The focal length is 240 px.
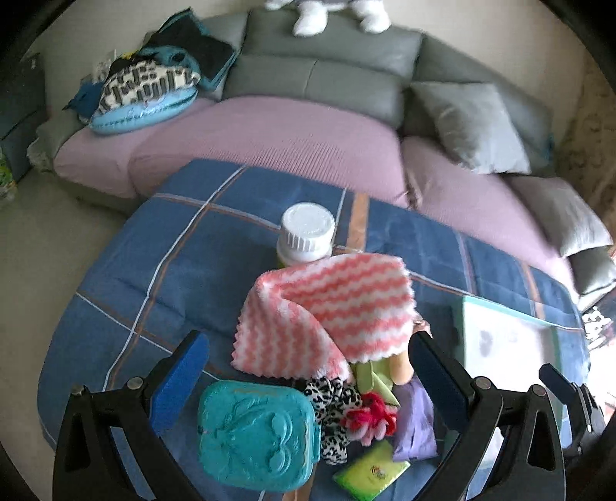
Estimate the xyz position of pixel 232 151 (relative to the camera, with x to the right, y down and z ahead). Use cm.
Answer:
(-16.4, -25.3, 46.3)

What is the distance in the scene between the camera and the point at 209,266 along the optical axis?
27.0cm

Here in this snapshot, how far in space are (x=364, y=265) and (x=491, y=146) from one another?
2.397 ft

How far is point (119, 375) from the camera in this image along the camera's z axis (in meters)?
0.18

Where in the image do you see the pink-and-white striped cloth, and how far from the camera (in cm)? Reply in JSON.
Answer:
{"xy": [331, 320], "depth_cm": 20.9}

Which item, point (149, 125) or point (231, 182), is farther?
point (149, 125)

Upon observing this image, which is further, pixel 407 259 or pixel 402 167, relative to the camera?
pixel 402 167

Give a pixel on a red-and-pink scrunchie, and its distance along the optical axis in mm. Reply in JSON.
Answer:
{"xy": [370, 418], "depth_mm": 158}

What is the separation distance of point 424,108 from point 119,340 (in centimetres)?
106.0

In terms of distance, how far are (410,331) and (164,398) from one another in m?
0.19

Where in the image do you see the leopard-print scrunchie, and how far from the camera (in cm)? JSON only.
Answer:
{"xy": [333, 405], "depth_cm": 17.6}

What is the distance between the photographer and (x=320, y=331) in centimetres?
20.0

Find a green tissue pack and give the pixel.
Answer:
(372, 472)

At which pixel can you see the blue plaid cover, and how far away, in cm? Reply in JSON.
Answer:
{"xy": [216, 266], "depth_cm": 27.2}

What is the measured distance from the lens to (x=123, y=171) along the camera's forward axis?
1.693ft

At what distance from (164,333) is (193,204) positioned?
0.20 m

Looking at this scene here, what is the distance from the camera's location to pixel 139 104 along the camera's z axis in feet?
1.60

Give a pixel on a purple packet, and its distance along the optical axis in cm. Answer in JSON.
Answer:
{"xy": [414, 420], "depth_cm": 17.9}

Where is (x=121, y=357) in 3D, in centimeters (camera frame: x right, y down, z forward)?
(-20.7, 10.2, 18.9)

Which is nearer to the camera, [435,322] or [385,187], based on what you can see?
[435,322]

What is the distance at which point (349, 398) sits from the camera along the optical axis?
7.09 inches

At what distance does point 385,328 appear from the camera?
185 millimetres

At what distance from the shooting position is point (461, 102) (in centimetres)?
52.4
